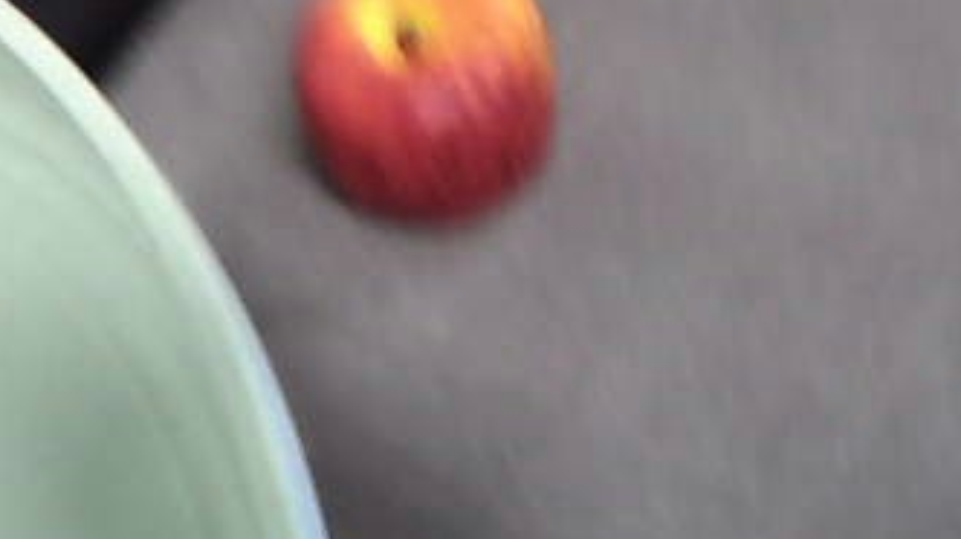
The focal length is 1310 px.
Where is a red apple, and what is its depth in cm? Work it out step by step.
Position in the image: (426, 47)
Edges: (299, 75), (554, 75)
Apparent span = 554 − 299 = 255 px
Real span ≈ 6.8 cm
Distance = focal length × real span ÷ apparent span = 1310 × 6.8 ÷ 255 = 34.9 cm
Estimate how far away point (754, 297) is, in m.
0.355
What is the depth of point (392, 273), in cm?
38.8
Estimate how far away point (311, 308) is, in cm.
39.2
